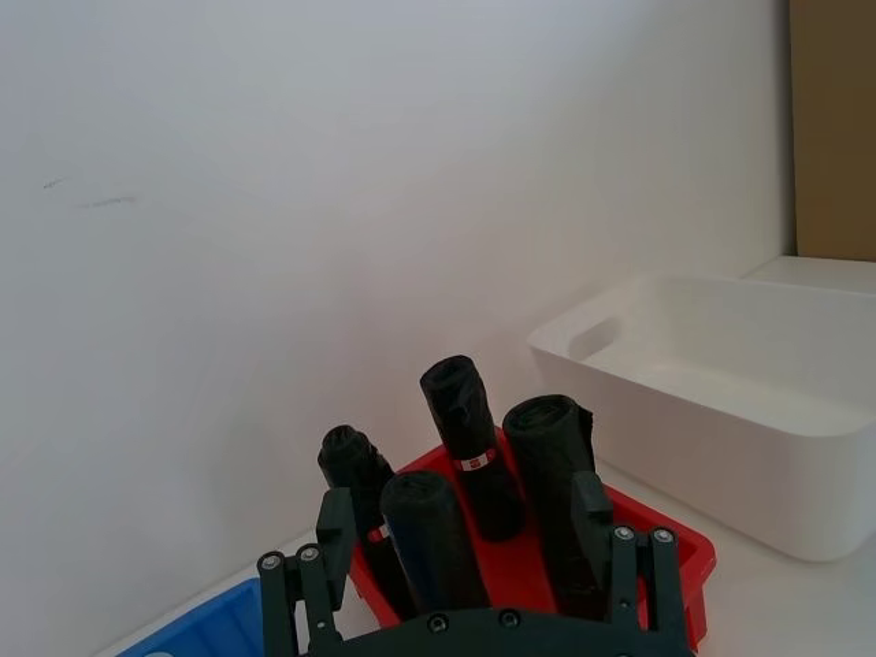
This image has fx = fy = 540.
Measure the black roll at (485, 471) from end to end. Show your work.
Actual span: about 15.8 cm
Opposite edges: (442, 360), (511, 536)
Span in the image = sqrt((511 - 442)^2 + (536 - 360)^2) = 189 px
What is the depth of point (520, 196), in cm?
59.8
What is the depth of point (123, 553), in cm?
45.5
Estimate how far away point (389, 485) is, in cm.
29.2
